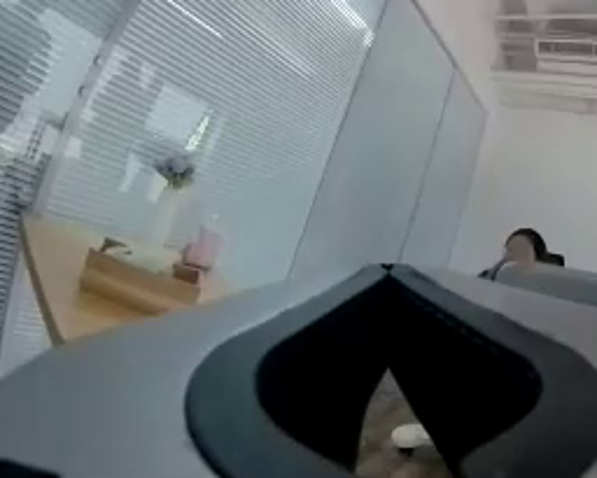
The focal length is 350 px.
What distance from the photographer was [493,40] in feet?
8.533

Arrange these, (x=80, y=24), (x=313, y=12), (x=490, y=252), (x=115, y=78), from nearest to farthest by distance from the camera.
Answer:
(x=80, y=24)
(x=115, y=78)
(x=313, y=12)
(x=490, y=252)

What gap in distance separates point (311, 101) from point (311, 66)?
153 millimetres

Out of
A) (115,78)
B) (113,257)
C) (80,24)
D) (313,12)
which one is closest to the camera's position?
(113,257)

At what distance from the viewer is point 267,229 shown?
5.037ft

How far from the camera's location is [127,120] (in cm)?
100.8

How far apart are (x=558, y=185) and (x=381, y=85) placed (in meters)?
2.259

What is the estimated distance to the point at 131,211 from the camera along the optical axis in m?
1.135

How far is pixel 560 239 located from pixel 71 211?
11.167 feet

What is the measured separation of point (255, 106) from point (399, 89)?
99.3cm

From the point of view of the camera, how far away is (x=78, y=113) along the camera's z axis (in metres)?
0.893

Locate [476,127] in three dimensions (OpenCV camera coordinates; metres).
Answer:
(1.618, -0.947, 2.820)

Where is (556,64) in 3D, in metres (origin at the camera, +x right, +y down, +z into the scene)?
(2.275, -1.409, 2.286)

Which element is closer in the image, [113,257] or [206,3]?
[113,257]

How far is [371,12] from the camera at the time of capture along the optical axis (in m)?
1.455

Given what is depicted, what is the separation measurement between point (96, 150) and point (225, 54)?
1.690 ft

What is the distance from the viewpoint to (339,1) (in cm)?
130.7

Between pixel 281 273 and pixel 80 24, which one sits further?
pixel 281 273

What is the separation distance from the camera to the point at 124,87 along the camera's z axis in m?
0.960

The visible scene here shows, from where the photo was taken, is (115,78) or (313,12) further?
(313,12)

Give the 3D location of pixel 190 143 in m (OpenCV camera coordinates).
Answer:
(-0.371, -0.299, 1.170)

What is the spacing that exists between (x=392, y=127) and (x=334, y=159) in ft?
1.637

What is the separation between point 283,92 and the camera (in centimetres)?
132.0
